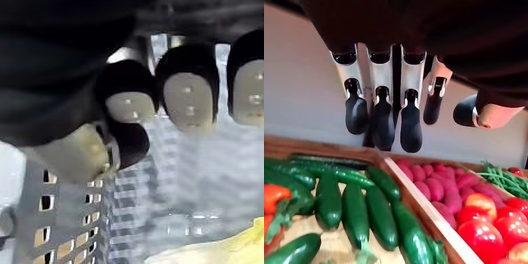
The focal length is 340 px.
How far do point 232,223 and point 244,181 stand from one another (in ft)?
0.146

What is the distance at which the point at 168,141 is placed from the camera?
362 mm

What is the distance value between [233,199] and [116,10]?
31.0 centimetres

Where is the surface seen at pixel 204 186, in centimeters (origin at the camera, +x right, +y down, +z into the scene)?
(7.5, 5.7, 34.6)

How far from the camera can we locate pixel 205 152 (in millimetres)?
354

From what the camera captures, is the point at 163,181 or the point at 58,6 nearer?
the point at 58,6

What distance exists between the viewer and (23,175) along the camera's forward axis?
16.9 cm

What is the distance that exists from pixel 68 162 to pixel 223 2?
5.8cm

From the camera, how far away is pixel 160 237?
13.45 inches

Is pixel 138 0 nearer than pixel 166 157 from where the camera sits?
Yes

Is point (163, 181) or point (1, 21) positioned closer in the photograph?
point (1, 21)

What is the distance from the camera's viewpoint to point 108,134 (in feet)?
0.331

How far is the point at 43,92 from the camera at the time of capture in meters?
0.070

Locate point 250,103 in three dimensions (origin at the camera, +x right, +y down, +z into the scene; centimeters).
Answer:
(3.3, -0.8, 8.9)

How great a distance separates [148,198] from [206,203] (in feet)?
0.199

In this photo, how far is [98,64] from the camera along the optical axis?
7.0cm

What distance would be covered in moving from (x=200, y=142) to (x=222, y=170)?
3.7 cm

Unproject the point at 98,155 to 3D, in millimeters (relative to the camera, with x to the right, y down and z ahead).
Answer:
(-9, 7, 101)

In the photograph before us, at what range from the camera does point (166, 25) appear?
0.269 feet

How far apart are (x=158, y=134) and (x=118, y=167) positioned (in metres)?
0.254

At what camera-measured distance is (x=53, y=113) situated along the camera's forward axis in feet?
0.251
